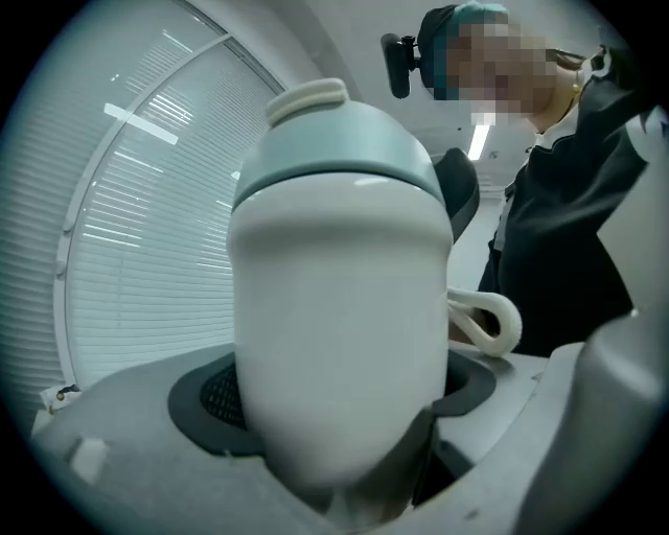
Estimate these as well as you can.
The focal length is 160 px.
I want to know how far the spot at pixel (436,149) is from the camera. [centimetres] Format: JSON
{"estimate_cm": 203}
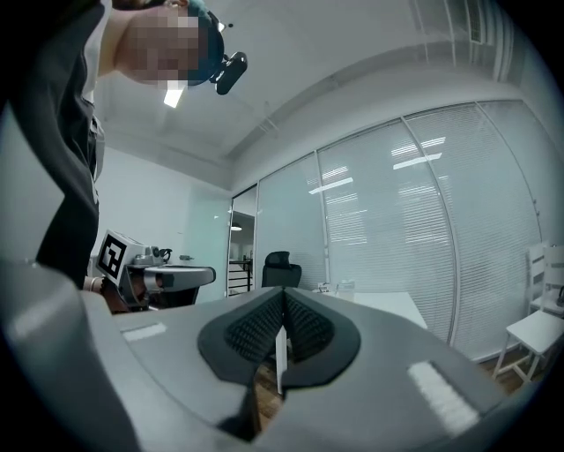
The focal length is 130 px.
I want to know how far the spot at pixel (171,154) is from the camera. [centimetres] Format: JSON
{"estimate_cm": 185}
